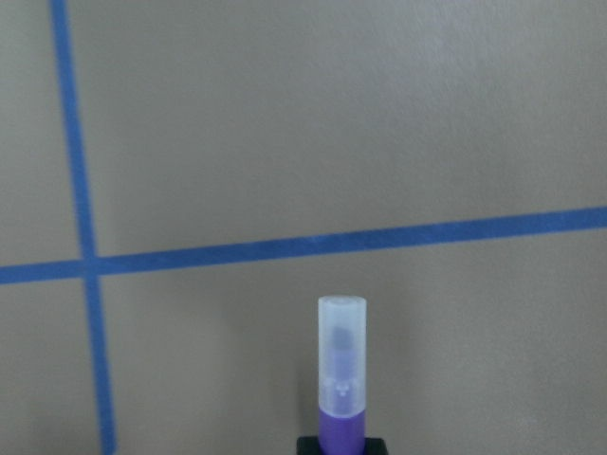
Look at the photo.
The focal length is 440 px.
Query: Taking depth into account, what's the distance between pixel x=161, y=407 and pixel x=322, y=175?
A) 0.34 m
B) 0.10 m
C) 0.15 m
D) 0.23 m
Result: C
Query: Which of these is closer to the viewer: pixel x=97, y=327 or pixel x=580, y=203?
A) pixel x=580, y=203
B) pixel x=97, y=327
Result: A
Query: whats closer to the camera pixel x=161, y=407 or pixel x=601, y=49
A) pixel x=161, y=407
B) pixel x=601, y=49
Result: B
Query: Distance of pixel x=205, y=196 from the lens?
A) 0.23 m
B) 0.12 m
C) 0.44 m
Result: A
Query: How far back from the lens is pixel x=276, y=235?
A) 0.47 m
B) 0.22 m
Result: B
Query: Kindly provide the distance between pixel x=205, y=196 and pixel x=580, y=203.
A) 0.18 m
B) 0.05 m
C) 0.10 m
Result: A
Query: Pixel x=322, y=175 — depth?
A) 0.22 m
B) 0.12 m
Result: A
